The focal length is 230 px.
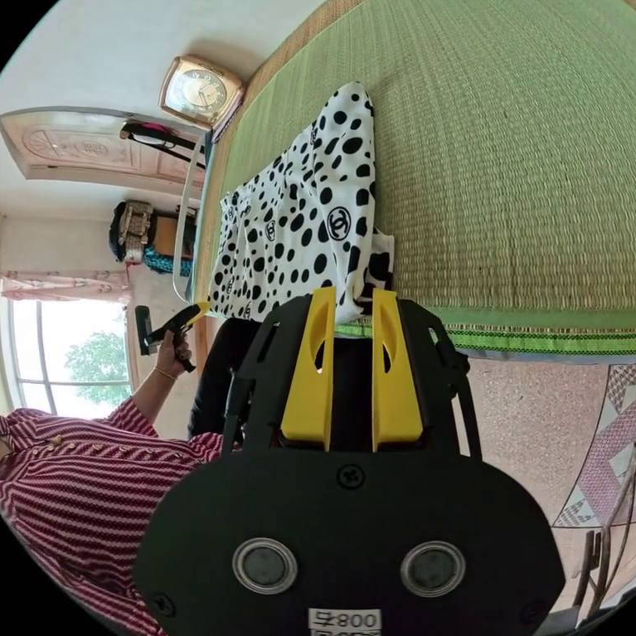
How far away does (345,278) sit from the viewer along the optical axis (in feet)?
0.546

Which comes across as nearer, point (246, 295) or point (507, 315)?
point (507, 315)

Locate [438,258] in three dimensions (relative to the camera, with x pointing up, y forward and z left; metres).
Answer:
(0.040, 0.138, -0.080)

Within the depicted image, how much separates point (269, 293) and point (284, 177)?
0.158 m

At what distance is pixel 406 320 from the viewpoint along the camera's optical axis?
0.093 m

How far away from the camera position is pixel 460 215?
0.124 meters

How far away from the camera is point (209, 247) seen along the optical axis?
619 millimetres

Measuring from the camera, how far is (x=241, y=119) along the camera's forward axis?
0.509 meters

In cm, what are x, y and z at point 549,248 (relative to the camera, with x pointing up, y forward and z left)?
(3.7, 8.3, -12.8)

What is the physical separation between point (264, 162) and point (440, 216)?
0.362 m

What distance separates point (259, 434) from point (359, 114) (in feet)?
0.865

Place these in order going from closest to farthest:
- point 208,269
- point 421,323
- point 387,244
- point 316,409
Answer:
point 316,409, point 421,323, point 387,244, point 208,269

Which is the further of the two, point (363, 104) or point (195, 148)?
point (195, 148)

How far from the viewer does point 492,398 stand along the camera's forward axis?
0.429 m

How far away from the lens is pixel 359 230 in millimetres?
159

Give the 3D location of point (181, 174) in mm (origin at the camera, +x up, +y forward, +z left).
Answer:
(894, 1187, 919)

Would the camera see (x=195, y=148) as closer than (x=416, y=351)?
No

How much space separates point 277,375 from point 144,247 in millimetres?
1962

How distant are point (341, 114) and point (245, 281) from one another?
10.60 inches

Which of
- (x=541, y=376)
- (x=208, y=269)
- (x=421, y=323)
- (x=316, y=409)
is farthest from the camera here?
(x=208, y=269)

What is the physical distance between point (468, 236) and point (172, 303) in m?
2.482

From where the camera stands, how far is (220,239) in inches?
18.57

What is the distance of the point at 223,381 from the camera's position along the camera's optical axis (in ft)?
1.290
